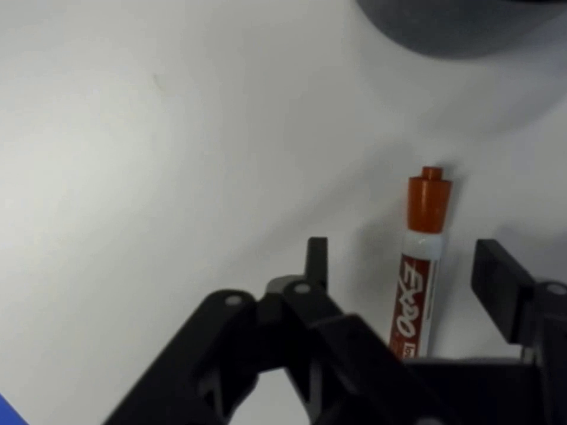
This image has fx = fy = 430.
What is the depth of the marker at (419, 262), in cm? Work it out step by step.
Actual size ≈ 1.7 cm
Edge pixels: (400, 260), (439, 265)
Apparent size = √((439 - 400)² + (265 - 260)²) = 39 px
Depth = focal length × actual size / apparent size = 430 × 1.7 / 39 = 18.7 cm
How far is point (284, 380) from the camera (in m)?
0.22
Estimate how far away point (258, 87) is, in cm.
19.4
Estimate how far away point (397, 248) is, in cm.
20.4
